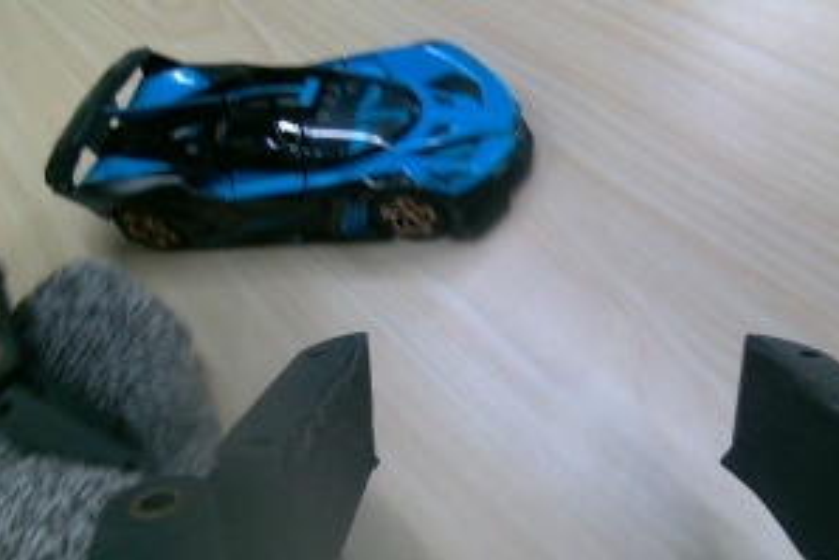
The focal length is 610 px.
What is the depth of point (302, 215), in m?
0.186
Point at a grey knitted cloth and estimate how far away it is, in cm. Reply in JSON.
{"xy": [7, 505], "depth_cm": 12.3}
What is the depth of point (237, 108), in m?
0.187
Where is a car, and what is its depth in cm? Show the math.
Location: (367, 147)
Edges: (54, 151), (532, 141)
Apparent size = sqrt((532 - 54)^2 + (151 - 141)^2) = 478 px
Physical size: about 15.4 cm
Depth = focal length * physical size / apparent size = 610 * 15.4 / 478 = 19.7 cm
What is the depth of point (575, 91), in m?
0.215
